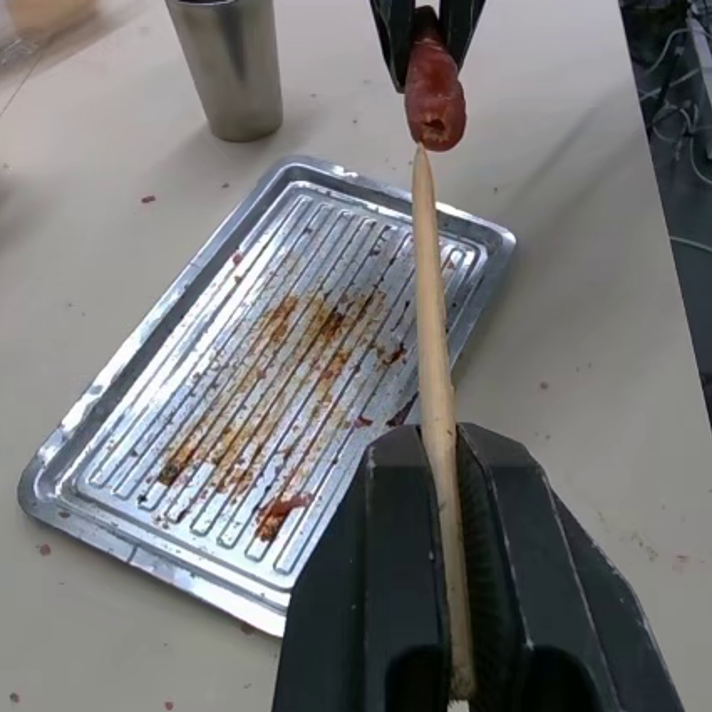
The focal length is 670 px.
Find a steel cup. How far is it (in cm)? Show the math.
Location: (225, 64)
Edges: (192, 72), (278, 64)
Apparent size = sqrt((278 - 192)^2 + (72 - 64)^2) = 86 px
Real size ≈ 4.7 cm
Distance from the camera = focal length * real size / apparent size = 670 * 4.7 / 86 = 36.6 cm
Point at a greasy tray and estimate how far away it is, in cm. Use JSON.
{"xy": [191, 454], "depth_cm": 26.0}
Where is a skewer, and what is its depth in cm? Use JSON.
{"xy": [431, 300], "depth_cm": 12.9}
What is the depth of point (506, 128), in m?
0.371
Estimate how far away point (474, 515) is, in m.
0.077
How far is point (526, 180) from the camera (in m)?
0.343
